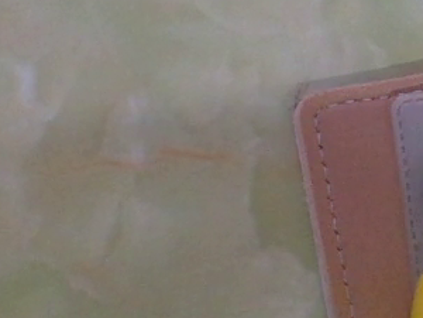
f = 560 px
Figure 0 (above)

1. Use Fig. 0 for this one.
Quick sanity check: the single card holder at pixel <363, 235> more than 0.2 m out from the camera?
no
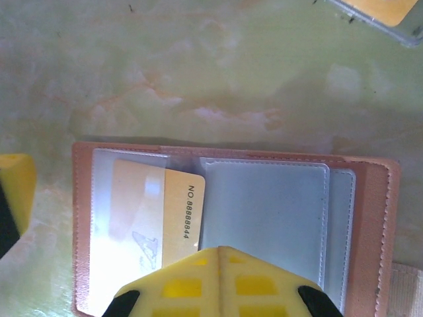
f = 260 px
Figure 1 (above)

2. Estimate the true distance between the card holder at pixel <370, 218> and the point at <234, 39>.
About 0.096 m, straight-line.
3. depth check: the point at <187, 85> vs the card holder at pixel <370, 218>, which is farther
the point at <187, 85>
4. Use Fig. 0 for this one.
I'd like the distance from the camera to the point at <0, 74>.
It's about 0.094 m away.
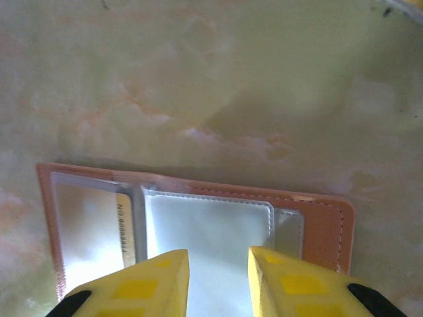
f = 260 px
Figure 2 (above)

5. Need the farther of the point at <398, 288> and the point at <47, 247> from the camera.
That would be the point at <47, 247>.
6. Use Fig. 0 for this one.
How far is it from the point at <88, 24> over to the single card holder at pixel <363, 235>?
Straight line: 0.061 m.
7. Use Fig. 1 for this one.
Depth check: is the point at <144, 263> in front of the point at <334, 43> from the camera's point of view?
no
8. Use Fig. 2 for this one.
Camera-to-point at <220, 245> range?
Depth: 0.102 m.
